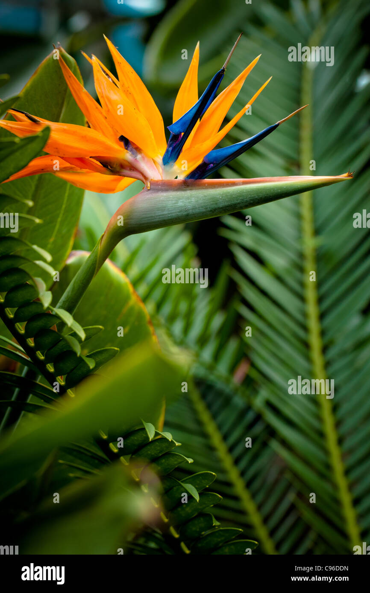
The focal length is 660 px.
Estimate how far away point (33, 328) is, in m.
0.430
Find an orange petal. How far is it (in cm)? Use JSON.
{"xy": [139, 96], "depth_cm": 49.7}
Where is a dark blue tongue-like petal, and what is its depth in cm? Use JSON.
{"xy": [193, 115], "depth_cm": 47.1}
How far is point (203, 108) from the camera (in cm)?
47.7
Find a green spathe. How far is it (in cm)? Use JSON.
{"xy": [185, 210], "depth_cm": 41.6}
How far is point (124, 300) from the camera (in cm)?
56.5
